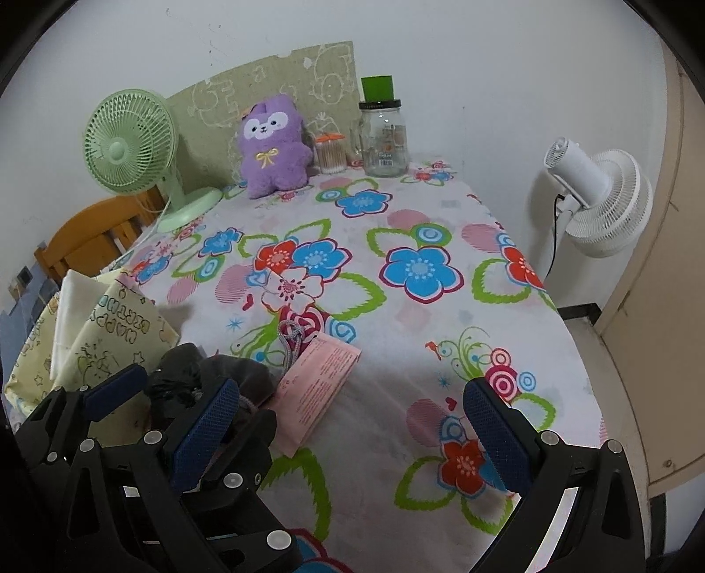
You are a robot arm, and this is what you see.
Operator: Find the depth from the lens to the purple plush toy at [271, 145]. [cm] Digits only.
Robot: 42.0
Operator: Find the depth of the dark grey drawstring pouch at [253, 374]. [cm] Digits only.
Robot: 16.8
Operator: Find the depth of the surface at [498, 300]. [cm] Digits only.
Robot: 22.0
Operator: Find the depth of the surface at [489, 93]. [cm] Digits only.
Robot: 41.3
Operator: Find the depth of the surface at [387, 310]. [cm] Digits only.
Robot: 23.1
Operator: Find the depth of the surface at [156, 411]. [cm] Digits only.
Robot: 14.8
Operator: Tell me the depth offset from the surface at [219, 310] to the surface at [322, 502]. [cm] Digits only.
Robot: -13.2
